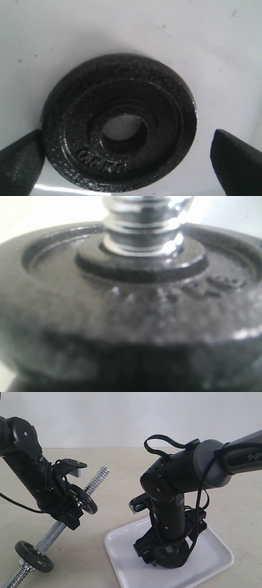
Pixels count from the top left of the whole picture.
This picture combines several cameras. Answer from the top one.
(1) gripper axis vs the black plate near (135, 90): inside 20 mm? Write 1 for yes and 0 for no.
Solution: 0
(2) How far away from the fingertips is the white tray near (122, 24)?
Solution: 6.8 cm, roughly.
